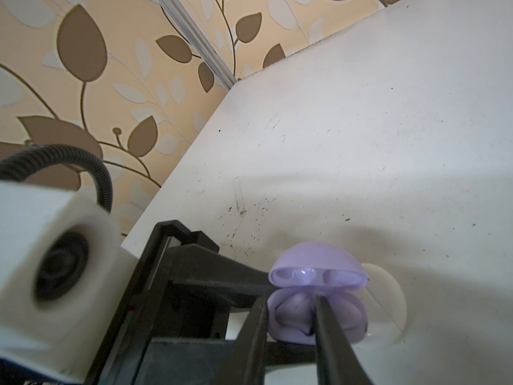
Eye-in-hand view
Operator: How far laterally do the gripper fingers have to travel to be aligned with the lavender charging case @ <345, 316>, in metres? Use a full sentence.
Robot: The sideways correction needed to align the end effector with the lavender charging case @ <345, 316> is 0.026 m right.
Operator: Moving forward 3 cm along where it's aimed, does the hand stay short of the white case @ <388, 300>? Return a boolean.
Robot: True
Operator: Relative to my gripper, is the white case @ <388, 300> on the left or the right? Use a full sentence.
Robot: To grasp the white case @ <388, 300>, the jaws have to slide right.
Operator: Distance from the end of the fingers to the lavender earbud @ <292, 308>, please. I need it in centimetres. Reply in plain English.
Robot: Straight-line range from the fingertips to the lavender earbud @ <292, 308>: 1.0 cm.
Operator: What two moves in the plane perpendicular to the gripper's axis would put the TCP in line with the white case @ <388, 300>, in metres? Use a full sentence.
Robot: The sideways and vertical offset from the gripper's axis to the white case @ <388, 300> is 0.070 m right and 0.047 m down.
